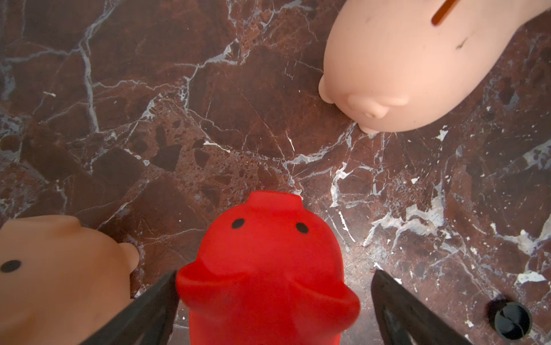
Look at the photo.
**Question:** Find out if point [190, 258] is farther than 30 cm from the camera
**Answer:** Nope.

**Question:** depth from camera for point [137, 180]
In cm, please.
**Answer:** 18.8 cm.

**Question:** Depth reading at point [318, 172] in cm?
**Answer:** 18.9 cm.

